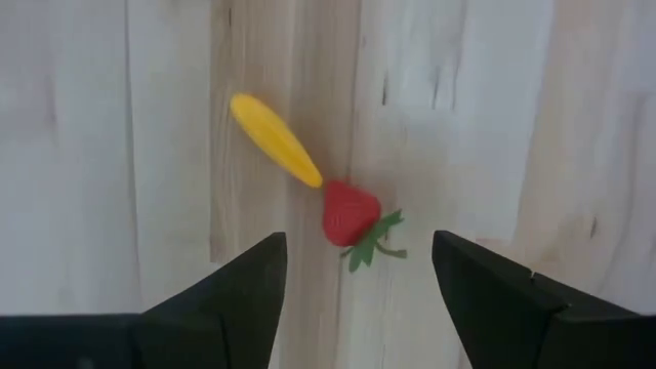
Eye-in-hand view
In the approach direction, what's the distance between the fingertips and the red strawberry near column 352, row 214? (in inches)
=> 2.1 in
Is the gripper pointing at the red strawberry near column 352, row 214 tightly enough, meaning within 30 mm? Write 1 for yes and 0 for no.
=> 1
